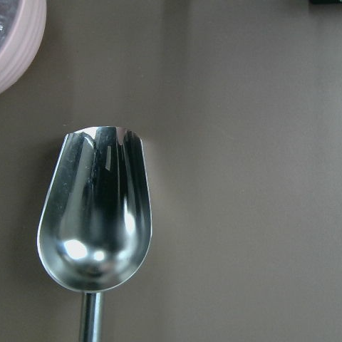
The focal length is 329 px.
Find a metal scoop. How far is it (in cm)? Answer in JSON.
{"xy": [96, 214], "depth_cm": 29.0}
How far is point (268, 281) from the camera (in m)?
0.320
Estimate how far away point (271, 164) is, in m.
0.318
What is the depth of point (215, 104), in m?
0.317
